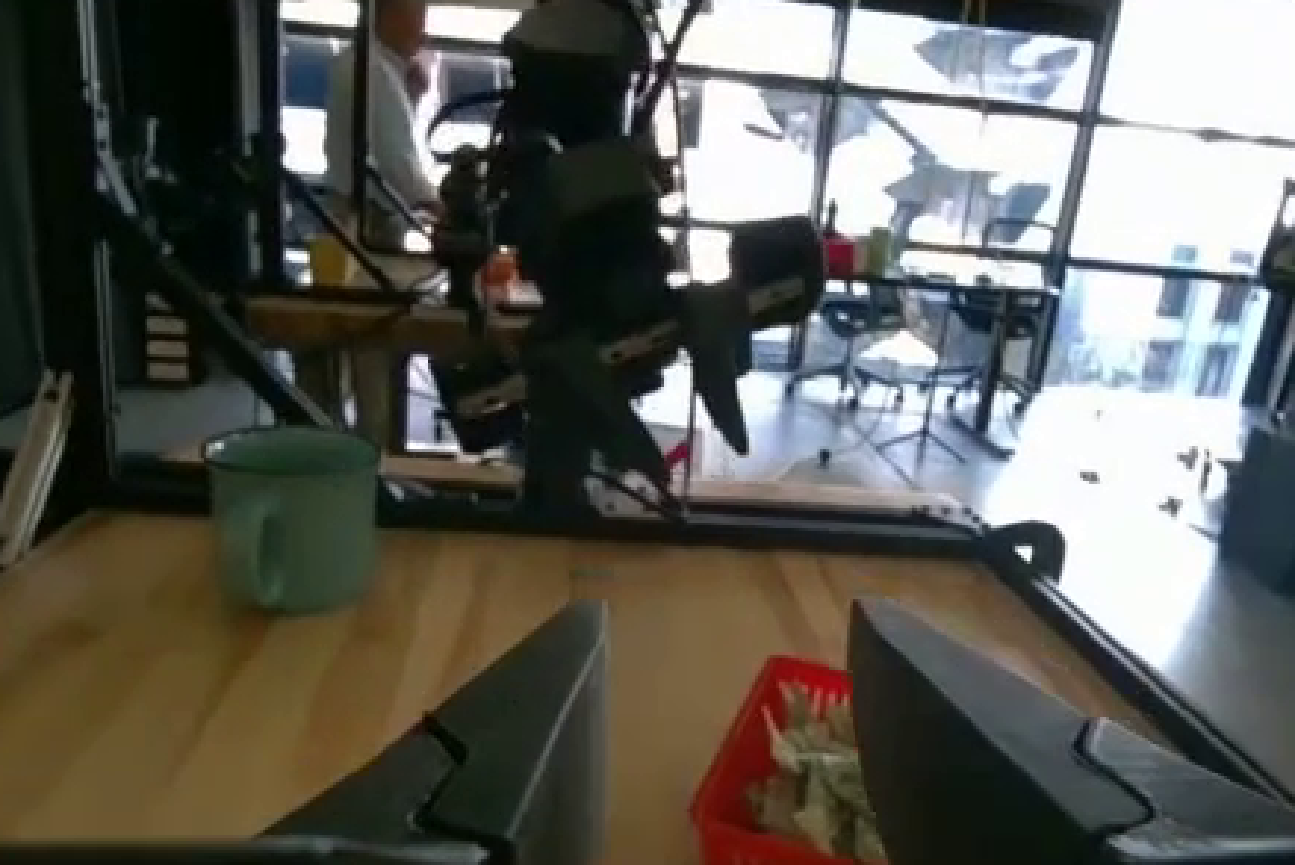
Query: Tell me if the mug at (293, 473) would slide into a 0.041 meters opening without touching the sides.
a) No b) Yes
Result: a) No
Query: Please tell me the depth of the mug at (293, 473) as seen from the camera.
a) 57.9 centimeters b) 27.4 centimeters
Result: a) 57.9 centimeters
